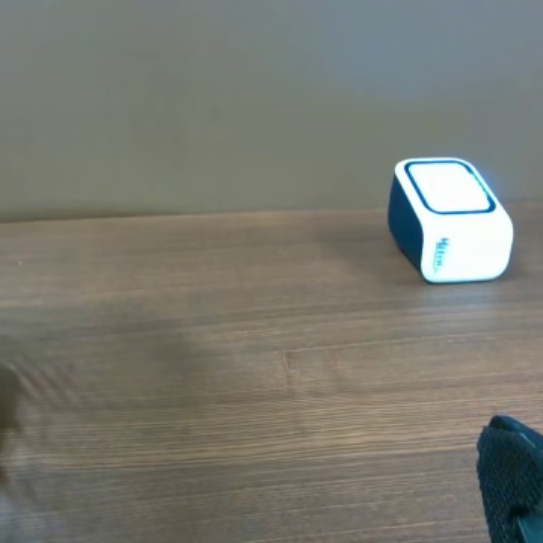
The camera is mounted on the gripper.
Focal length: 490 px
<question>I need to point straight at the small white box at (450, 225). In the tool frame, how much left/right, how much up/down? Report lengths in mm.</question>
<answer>202 millimetres right / 87 millimetres down.</answer>
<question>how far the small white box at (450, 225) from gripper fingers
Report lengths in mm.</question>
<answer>Roughly 416 millimetres.</answer>
